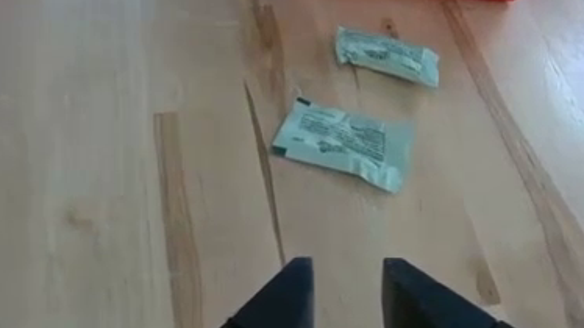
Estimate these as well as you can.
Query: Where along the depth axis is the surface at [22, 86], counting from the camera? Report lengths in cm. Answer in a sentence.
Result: The distance between the lens and the surface at [22, 86] is 23.0 centimeters.
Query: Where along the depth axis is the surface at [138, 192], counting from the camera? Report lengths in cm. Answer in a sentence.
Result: The distance between the lens and the surface at [138, 192] is 21.0 centimeters.
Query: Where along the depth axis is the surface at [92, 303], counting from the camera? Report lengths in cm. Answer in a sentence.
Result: The distance between the lens and the surface at [92, 303] is 18.5 centimeters.
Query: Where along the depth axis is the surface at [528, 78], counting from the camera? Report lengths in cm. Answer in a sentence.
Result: The distance between the lens and the surface at [528, 78] is 27.2 centimeters.
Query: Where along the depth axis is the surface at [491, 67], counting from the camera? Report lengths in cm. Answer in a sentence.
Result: The distance between the lens and the surface at [491, 67] is 27.2 centimeters.
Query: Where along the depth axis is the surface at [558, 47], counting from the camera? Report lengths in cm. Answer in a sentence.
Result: The distance between the lens and the surface at [558, 47] is 28.8 centimeters.
